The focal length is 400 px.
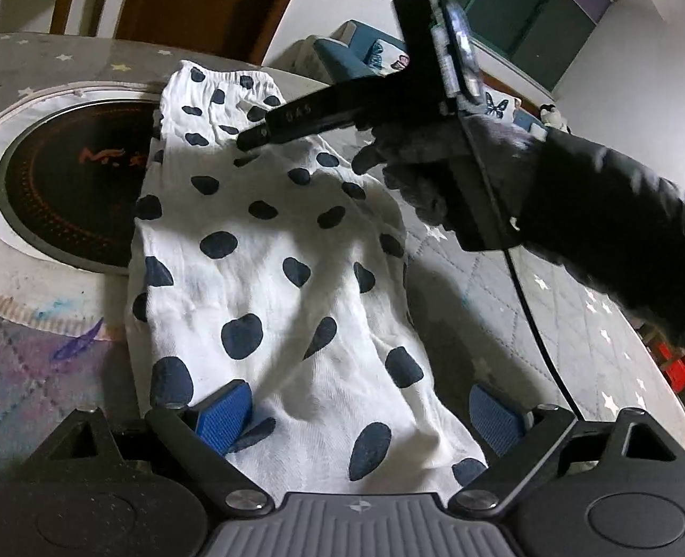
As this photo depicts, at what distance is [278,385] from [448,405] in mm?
109

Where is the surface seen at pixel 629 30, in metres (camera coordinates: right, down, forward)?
(2.696, -2.425, 2.462)

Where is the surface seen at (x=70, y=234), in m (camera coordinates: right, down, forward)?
(-0.156, -0.026, 0.188)

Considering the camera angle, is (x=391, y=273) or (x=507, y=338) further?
(x=507, y=338)

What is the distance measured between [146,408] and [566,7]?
4207 mm

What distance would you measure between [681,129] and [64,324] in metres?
3.727

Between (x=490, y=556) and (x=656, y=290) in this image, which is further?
(x=656, y=290)

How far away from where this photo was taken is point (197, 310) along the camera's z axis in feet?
0.560

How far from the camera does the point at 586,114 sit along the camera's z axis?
2.979 m

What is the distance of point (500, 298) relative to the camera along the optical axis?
1.092 ft

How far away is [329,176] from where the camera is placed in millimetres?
314

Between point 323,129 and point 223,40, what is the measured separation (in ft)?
7.487

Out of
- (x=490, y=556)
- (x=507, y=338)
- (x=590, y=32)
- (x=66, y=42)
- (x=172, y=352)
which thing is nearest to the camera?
(x=490, y=556)

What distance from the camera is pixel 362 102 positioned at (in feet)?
0.756

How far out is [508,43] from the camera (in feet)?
9.474

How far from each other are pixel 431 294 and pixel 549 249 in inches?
3.71

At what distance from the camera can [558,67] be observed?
3117mm

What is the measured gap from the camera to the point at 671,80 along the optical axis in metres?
2.182

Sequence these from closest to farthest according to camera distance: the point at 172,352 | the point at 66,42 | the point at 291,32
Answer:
1. the point at 172,352
2. the point at 66,42
3. the point at 291,32

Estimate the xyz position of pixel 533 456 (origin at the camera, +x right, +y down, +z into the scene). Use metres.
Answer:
(0.039, 0.037, 0.069)

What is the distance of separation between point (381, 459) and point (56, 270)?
7.20 inches

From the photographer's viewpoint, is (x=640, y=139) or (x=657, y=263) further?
(x=640, y=139)

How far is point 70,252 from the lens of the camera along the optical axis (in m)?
0.180
